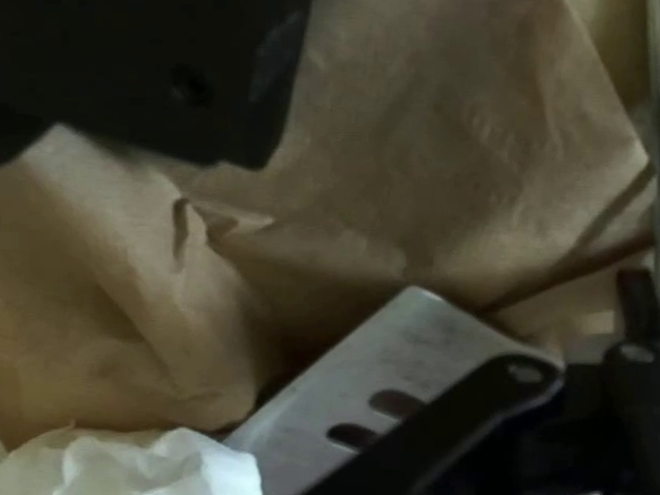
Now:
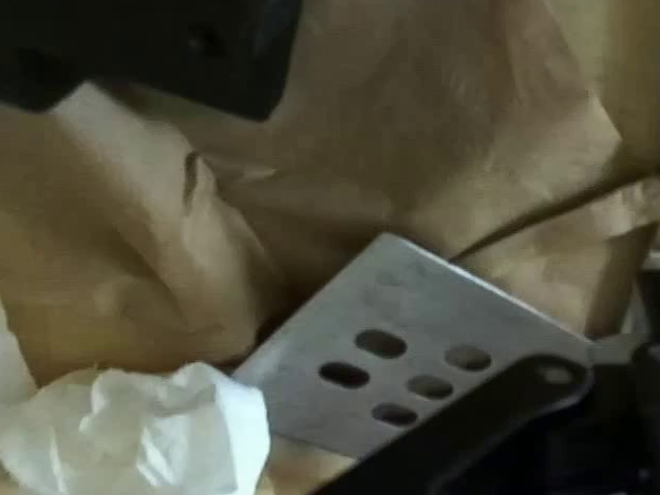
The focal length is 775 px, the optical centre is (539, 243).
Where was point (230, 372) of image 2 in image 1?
[222, 437]
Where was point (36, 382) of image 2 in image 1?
[5, 447]
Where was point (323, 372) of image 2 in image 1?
[332, 433]
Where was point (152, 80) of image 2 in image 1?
[129, 132]
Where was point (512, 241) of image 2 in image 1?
[540, 299]
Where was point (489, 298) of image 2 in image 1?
hidden
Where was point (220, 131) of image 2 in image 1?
[211, 176]
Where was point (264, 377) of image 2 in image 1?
[263, 439]
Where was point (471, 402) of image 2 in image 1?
on the gripper
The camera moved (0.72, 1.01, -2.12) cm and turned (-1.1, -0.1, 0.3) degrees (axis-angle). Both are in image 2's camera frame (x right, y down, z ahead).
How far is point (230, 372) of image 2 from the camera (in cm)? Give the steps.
Match in image 1: (222, 437)
Lens distortion: small
Without the rotation = (222, 437) rotated by (1.1, 0.1, -0.3) degrees = (226, 423)
Parallax in y = 423 - 372 = 51 px
Pixels from centre = 423 - 243 = 180 px
Depth = (focal length * move down - pixels from centre * move ahead) / parallax = (775 * 1.01 - 180 * (-2.12)) / 51 = (782.75 - (-381.6)) / 51 = 1164.35 / 51 = 22.8 cm
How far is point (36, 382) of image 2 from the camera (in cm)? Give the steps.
Match in image 1: (5, 447)
Lens distortion: small
Without the rotation = (5, 447) rotated by (1.1, 0.1, -0.3) degrees = (11, 434)
Parallax in y = 434 - 382 = 52 px
Pixels from centre = 434 - 243 = 191 px
Depth = (focal length * move down - pixels from centre * move ahead) / parallax = (775 * 1.01 - 191 * (-2.12)) / 52 = (782.75 - (-404.92)) / 52 = 1187.67 / 52 = 22.8 cm
